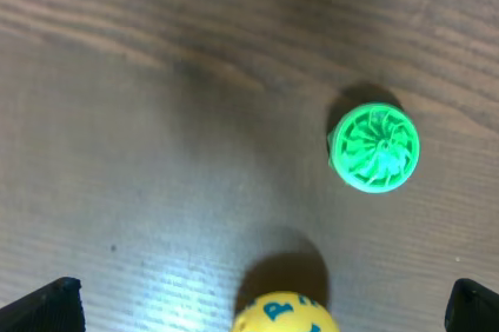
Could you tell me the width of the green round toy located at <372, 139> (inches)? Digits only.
2.0
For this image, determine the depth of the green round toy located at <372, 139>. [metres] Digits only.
0.221
